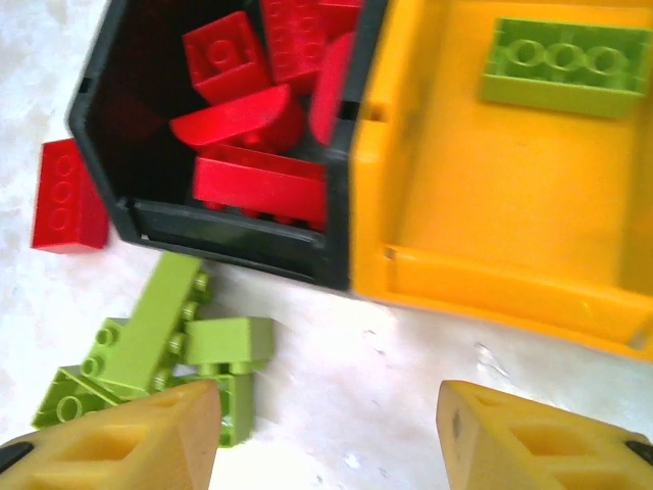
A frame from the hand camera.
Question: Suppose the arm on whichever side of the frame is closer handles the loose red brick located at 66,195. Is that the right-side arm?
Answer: no

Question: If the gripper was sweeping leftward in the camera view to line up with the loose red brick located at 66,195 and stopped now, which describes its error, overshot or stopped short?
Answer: stopped short

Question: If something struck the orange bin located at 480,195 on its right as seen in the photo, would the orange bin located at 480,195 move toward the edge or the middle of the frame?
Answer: the middle

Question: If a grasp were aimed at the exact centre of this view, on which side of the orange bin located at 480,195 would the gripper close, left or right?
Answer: left

